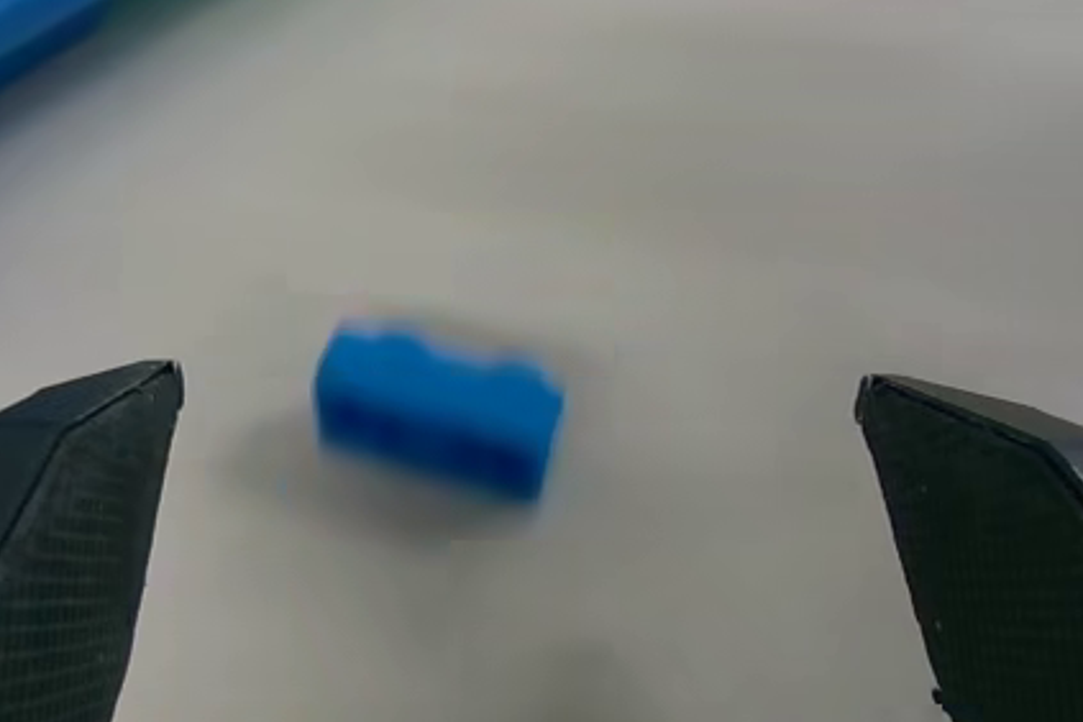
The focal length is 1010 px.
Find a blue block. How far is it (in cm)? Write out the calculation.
Position in the image: (454, 413)
Endpoints: (319, 375), (551, 438)
Size in the image = √((551 − 319)² + (438 − 375)²) = 240 px
Real size ≈ 3.3 cm
Distance = focal length × real size / size in the image = 1010 × 3.3 / 240 = 13.9 cm
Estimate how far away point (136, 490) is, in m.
0.09
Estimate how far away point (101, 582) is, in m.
0.08
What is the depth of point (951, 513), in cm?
8.4
